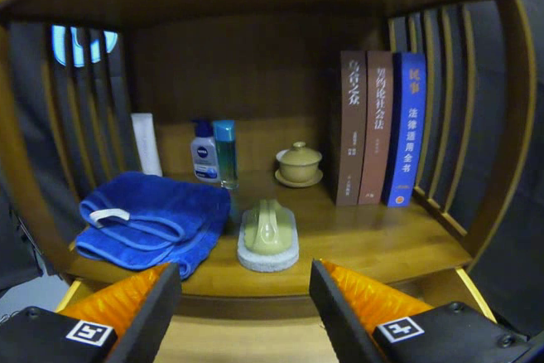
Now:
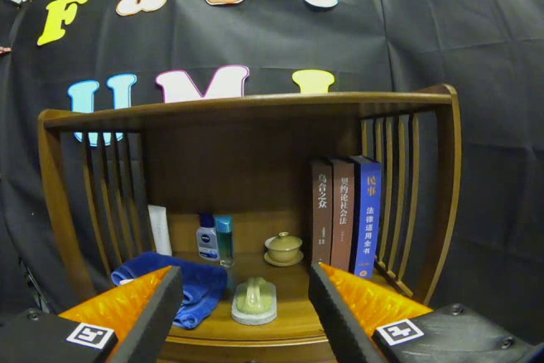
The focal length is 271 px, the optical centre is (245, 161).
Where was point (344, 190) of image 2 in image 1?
[381, 83]
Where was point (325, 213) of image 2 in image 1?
[357, 112]
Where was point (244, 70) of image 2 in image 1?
out of view
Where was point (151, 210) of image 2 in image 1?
[135, 119]
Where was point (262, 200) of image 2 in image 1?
[271, 106]
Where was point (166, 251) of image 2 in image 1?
[154, 170]
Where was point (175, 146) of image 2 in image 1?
[165, 45]
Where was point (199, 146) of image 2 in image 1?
[193, 43]
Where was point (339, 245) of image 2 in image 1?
[373, 159]
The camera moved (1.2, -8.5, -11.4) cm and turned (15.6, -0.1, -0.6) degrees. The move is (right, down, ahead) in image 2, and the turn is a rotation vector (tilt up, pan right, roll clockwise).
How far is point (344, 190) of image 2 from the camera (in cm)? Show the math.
Match in image 1: (381, 83)
Lens distortion: too large to triangulate
Depth by eye ≈ 46.5 cm
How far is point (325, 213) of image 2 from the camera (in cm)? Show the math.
Match in image 1: (357, 112)
Lens distortion: too large to triangulate
Depth by eye ≈ 47.2 cm
